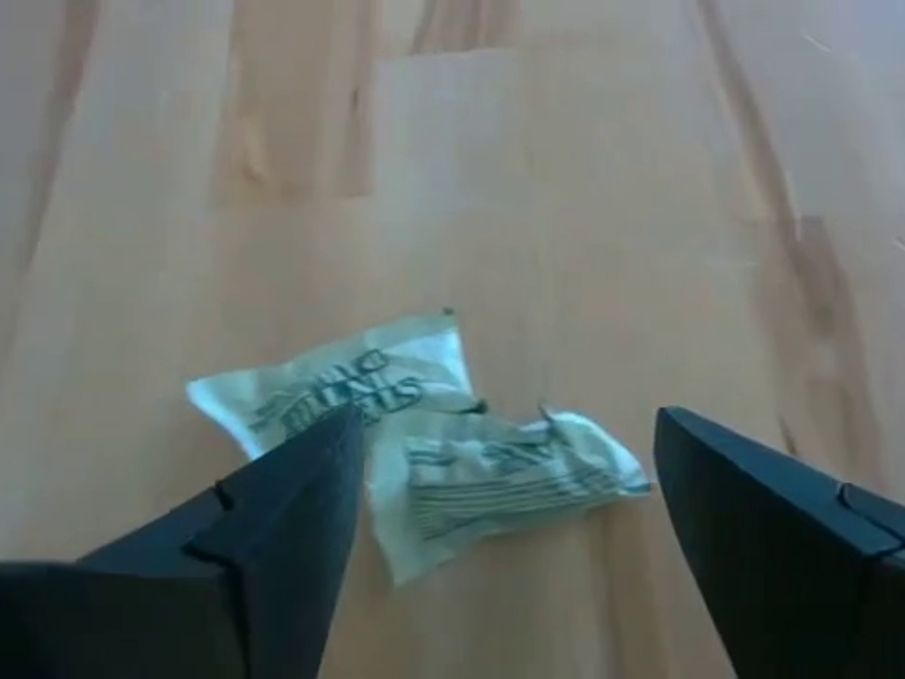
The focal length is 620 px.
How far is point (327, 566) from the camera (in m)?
0.087
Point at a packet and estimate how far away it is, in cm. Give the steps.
Location: (391, 368)
Edge pixels: (207, 414), (462, 360)
Apparent size = sqrt((462 - 207)^2 + (414 - 360)^2) = 261 px
Actual size ≈ 5.3 cm
Depth = focal length * actual size / apparent size = 620 * 5.3 / 261 = 12.6 cm
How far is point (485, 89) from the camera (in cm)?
17.1
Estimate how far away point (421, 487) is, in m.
0.117
